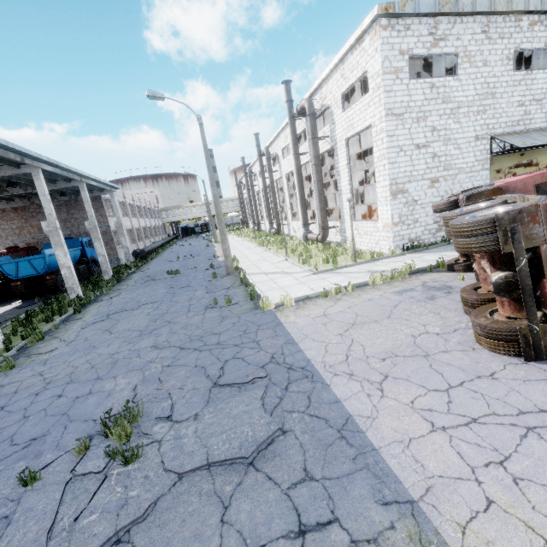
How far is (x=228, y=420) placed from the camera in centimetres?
471

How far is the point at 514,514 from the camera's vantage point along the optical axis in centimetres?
281

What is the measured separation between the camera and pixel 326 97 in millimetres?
18297

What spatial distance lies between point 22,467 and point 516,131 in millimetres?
23595

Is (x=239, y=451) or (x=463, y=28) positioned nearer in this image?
(x=239, y=451)

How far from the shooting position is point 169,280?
17984 millimetres

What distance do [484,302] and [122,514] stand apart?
7880 millimetres

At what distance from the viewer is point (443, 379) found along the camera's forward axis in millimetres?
4883

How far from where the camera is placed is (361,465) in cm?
358

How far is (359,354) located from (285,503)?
3.47 m

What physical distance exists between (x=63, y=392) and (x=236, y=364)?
419 cm

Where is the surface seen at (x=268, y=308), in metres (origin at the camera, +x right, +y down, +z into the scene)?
(-0.17, 1.27, 9.77)

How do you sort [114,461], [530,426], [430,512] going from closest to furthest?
[430,512], [530,426], [114,461]

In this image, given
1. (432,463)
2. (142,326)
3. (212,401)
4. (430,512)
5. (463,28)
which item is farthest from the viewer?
(463,28)

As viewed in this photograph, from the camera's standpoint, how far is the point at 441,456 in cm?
352

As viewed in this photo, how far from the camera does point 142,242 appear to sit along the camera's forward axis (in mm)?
41219

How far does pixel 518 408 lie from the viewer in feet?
13.3

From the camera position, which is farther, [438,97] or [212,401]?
[438,97]

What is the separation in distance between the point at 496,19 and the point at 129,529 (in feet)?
75.7

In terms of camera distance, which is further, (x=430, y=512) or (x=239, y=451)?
(x=239, y=451)

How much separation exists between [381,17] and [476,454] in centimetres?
1673

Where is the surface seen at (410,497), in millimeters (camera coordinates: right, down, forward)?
(1563, 2557, 3117)

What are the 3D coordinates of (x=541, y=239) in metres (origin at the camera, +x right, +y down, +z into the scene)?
(4.40, -0.55, 4.50)
